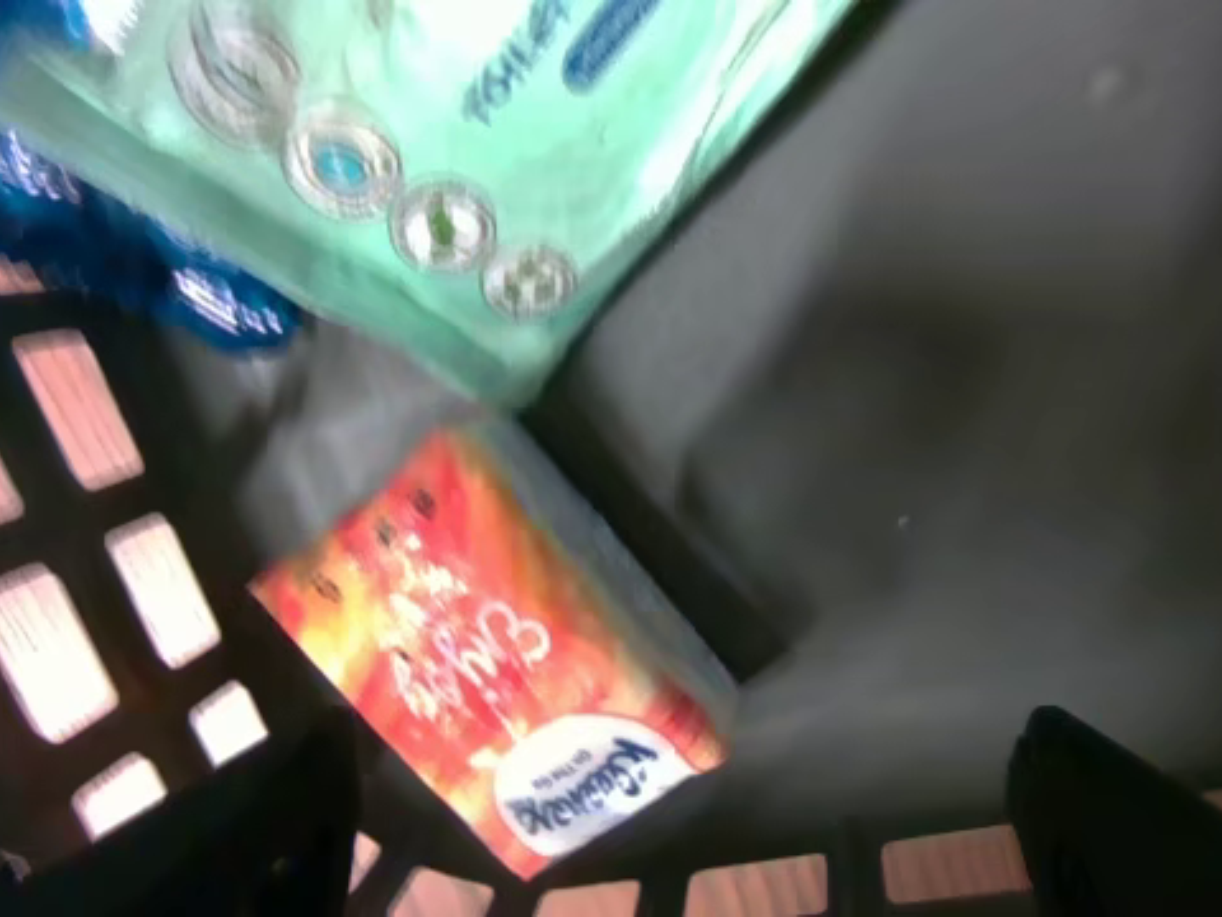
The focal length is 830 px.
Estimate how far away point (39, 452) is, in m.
0.141
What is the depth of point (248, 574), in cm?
16.9
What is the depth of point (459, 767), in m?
0.149
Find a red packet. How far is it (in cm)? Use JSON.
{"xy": [474, 610], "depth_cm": 14.5}
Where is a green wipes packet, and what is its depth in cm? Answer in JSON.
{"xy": [286, 115], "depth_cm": 12.4}
